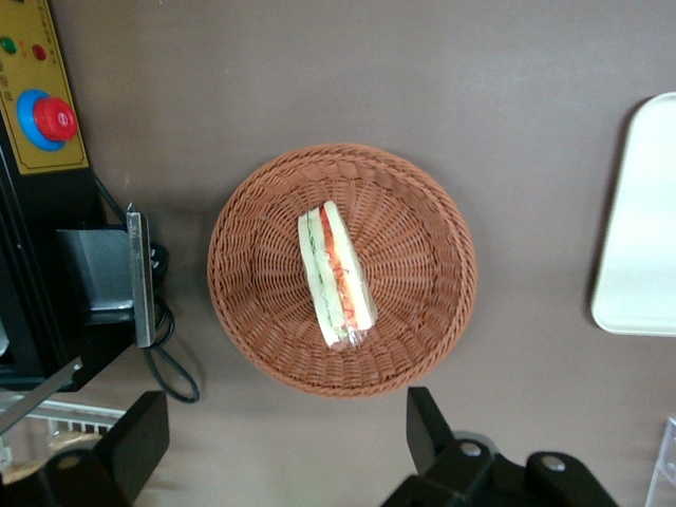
From the viewpoint of this photo, the sandwich seen at <335, 276> is 40.6 cm away.
Seen from the camera, the spot at pixel <459, 92> lies at a depth of 43.0 cm.
The scene depth at the spot at pixel <554, 268> is 47.8 cm.
Measured from the camera, the tray seen at <639, 222> is 45.1 cm away.
By my estimate, the basket seen at <243, 306> is 48.9 cm from the camera.
From the camera, the spot at pixel <209, 344> is more distant than the spot at pixel <463, 16> by 13.8 cm.
The additional distance from the camera to the spot at pixel <456, 373>, beyond the spot at pixel <3, 229>, is 15.7 cm.
